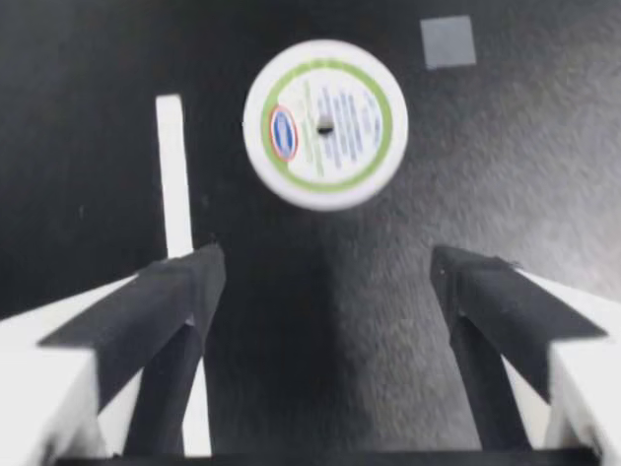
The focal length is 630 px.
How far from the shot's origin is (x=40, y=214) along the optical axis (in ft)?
0.773

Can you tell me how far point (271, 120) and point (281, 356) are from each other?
8.5 cm

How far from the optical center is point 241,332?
0.750 feet

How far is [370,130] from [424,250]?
5.7 cm

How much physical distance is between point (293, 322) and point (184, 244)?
0.161 ft

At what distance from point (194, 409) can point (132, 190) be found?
83 mm

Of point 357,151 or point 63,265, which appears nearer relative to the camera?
point 357,151

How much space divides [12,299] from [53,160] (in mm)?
53

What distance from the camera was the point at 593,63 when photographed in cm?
23.7

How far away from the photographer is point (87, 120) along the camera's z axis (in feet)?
0.785

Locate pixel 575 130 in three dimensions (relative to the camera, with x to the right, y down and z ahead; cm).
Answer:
(10.0, -3.9, 23.4)

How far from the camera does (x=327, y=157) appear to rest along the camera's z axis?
19.5 cm

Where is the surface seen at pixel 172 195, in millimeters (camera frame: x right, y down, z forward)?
(-51, -14, 235)

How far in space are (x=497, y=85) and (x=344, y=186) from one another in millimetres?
85

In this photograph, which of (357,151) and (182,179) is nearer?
(357,151)

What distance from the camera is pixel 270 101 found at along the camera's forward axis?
0.648 feet

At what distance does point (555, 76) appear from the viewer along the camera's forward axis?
23.7 centimetres

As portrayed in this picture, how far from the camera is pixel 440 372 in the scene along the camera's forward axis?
0.225 meters

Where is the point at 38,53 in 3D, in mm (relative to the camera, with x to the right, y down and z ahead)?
(-104, -69, 243)

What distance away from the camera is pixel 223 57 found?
241 mm

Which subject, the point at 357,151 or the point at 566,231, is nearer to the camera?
the point at 357,151
